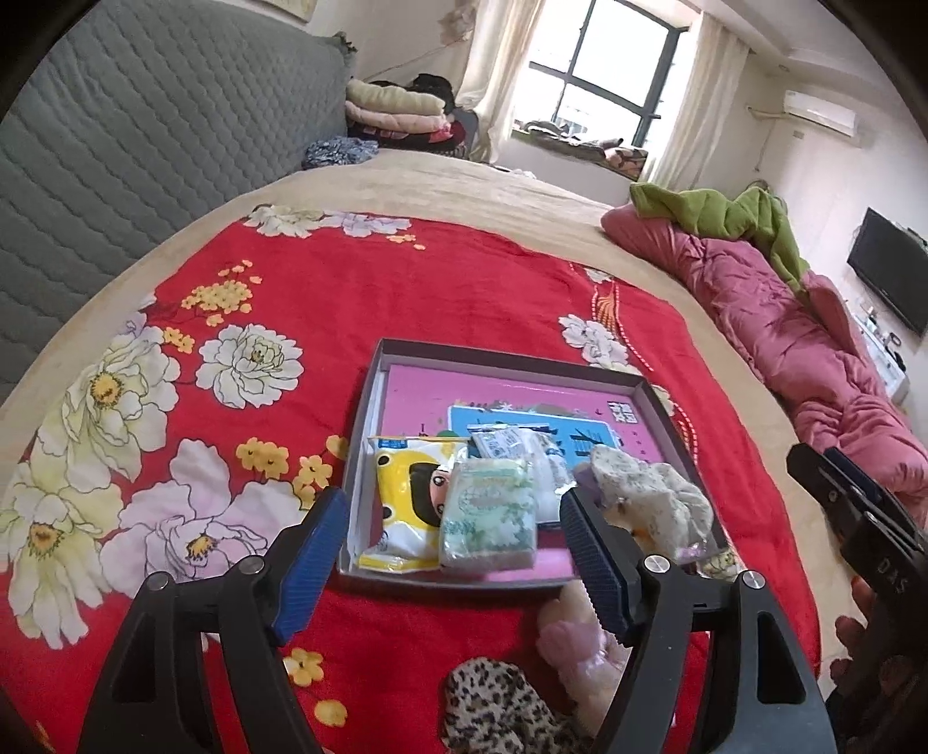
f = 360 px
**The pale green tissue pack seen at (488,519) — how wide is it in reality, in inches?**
About 2.1 in.

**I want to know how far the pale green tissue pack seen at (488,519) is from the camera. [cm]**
18.6 cm or so.

